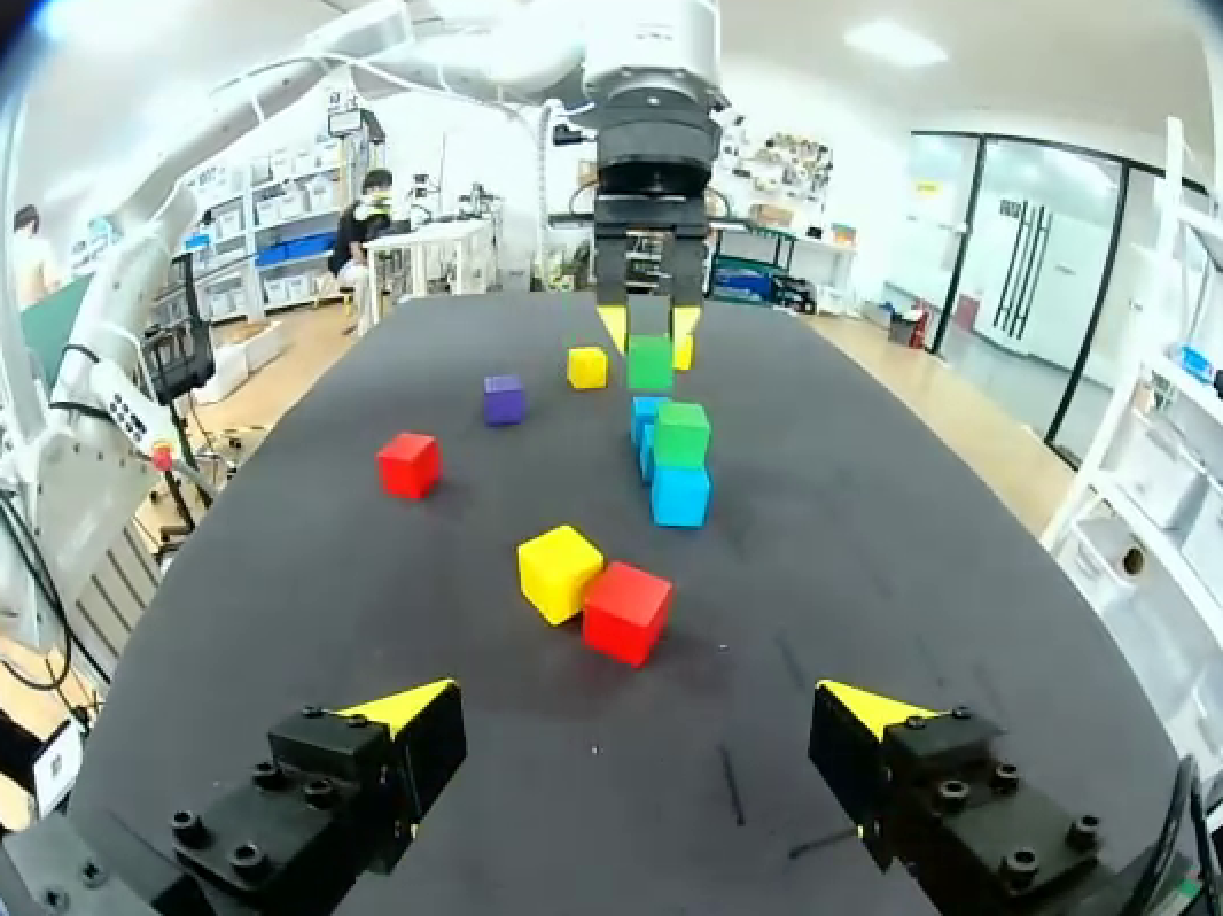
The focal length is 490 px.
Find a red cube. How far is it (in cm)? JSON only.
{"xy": [627, 604], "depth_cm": 20.3}
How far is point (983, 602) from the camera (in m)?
0.268
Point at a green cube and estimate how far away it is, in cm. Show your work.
Location: (682, 430)
Endpoints: (682, 402), (682, 467)
Span in the image = 467 - 402 = 65 px
True span ≈ 4.0 cm
Distance = focal length * true span / span in the image = 490 * 4.0 / 65 = 30.2 cm
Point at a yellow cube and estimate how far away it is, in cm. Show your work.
Location: (561, 559)
Endpoints: (527, 599), (589, 544)
Span in the image = sqrt((589 - 527)^2 + (599 - 544)^2) = 83 px
True span ≈ 4.0 cm
Distance = focal length * true span / span in the image = 490 * 4.0 / 83 = 23.6 cm
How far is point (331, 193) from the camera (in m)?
2.795
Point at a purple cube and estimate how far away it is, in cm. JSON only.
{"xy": [505, 407], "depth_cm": 36.5}
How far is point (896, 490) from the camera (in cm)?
36.6
